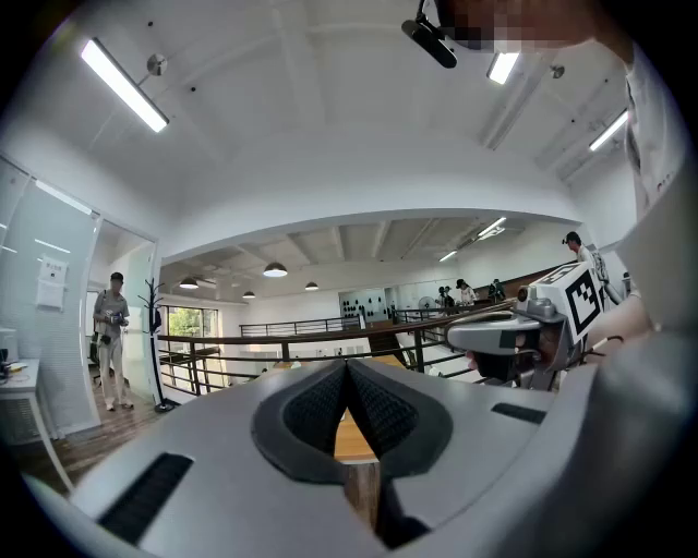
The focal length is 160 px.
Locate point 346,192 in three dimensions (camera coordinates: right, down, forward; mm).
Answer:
(-9, -977, 1707)

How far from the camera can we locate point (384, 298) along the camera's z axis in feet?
24.011

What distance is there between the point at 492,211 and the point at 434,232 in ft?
11.542

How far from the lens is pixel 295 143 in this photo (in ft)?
6.278

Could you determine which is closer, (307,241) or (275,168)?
(275,168)

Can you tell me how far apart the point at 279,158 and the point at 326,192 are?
3.292ft

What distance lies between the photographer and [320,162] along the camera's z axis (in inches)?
71.93

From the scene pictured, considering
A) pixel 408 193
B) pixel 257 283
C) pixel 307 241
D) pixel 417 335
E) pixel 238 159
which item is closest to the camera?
pixel 417 335

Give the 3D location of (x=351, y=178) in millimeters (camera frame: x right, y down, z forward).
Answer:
(55, -1196, 1752)

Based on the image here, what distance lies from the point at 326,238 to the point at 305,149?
3543 mm

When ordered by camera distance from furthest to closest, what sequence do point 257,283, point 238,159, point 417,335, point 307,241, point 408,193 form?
point 257,283 → point 307,241 → point 238,159 → point 408,193 → point 417,335

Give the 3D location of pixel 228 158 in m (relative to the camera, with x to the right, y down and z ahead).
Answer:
(-1.965, -2.016, 2.004)

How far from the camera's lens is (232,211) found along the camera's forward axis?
176.4 centimetres

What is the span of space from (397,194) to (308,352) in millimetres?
6460

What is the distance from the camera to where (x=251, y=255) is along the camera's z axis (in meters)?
5.237

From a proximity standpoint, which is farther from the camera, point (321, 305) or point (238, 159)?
point (321, 305)

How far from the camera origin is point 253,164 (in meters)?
1.914

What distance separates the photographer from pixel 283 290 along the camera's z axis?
23.349 ft

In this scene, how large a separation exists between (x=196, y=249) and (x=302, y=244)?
3.953 m

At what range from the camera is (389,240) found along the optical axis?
5626 millimetres

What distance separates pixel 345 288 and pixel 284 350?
223.66 inches

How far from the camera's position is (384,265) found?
710.4 cm

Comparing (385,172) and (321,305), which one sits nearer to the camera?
(385,172)
